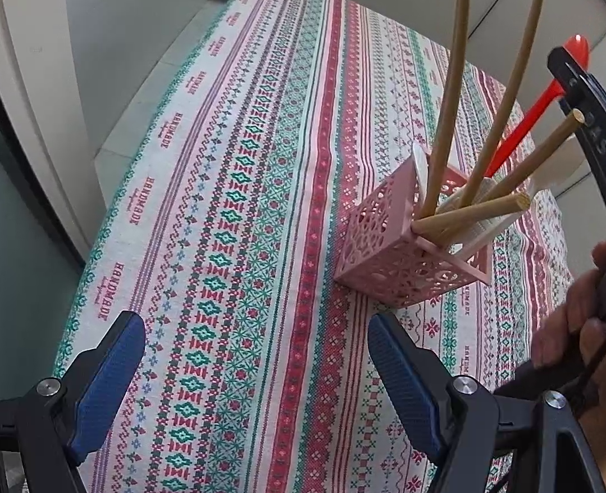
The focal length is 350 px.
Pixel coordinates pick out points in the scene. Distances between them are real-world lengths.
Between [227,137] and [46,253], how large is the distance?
216 mm

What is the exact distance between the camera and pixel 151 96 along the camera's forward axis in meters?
0.67

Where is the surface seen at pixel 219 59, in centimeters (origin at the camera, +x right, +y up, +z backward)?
(-8.6, 20.1, -32.6)

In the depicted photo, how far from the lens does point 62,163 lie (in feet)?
0.73

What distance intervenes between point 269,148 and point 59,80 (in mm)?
185

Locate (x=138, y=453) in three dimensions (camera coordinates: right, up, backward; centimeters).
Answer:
(-9.9, -13.5, -17.3)

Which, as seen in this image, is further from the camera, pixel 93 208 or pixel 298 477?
pixel 93 208

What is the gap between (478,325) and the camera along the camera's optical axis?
12.58 inches

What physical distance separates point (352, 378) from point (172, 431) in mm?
137

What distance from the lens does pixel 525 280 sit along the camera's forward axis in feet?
1.24

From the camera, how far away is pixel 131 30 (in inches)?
18.64

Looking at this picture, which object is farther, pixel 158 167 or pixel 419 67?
pixel 419 67

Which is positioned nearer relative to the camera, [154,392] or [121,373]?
[121,373]

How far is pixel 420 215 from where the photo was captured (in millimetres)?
186

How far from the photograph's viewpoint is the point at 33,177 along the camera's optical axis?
0.19 metres

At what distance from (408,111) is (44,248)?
453mm

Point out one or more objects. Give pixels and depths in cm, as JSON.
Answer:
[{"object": "patterned tablecloth", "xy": [246, 182], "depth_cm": 27.6}, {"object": "white spoon", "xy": [550, 177], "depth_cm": 17.9}, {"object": "pink perforated utensil holder", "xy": [392, 249], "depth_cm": 20.7}]

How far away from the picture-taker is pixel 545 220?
0.46 meters
